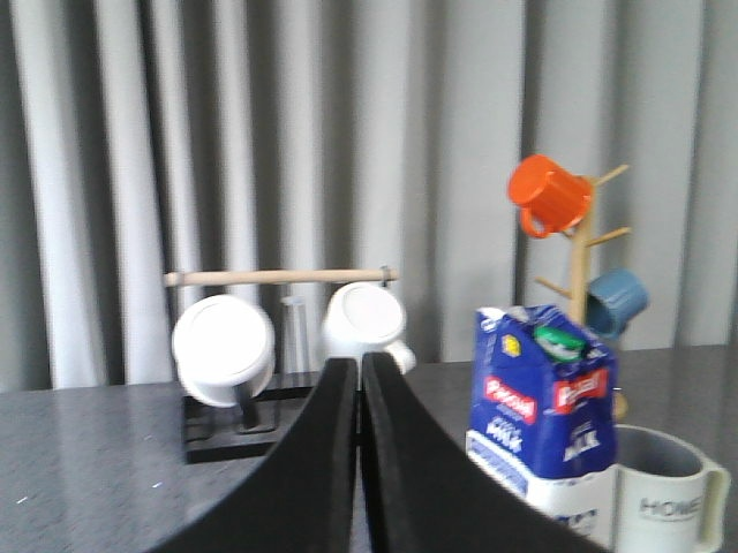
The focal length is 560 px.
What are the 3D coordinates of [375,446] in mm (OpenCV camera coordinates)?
(1, 29, 84)

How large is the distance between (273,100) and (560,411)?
0.521 m

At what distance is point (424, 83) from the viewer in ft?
2.486

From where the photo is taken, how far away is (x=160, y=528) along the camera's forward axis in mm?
455

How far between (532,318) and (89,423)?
1.612 feet

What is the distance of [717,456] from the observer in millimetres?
613

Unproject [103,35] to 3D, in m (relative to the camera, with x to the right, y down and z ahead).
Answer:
(-0.294, -0.238, 0.628)

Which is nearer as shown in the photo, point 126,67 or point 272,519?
point 272,519

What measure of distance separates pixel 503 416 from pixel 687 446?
0.561ft

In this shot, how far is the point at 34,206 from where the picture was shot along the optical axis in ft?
2.236

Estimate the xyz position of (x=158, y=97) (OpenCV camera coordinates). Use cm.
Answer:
(-24.4, -17.8, 65.8)

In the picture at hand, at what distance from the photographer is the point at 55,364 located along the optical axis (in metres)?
0.693

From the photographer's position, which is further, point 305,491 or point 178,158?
point 178,158

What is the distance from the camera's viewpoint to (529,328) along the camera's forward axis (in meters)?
0.374

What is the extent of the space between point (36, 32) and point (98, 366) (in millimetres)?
391

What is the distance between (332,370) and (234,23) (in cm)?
64.1

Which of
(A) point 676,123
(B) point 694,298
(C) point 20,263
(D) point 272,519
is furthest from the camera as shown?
(B) point 694,298

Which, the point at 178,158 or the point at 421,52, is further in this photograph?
the point at 421,52

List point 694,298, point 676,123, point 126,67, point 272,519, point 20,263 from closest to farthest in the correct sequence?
point 272,519
point 126,67
point 20,263
point 676,123
point 694,298

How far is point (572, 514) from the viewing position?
1.177 ft

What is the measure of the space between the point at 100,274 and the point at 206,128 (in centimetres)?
22.2

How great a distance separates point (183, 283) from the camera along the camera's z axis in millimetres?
567

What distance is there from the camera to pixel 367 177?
73.9cm
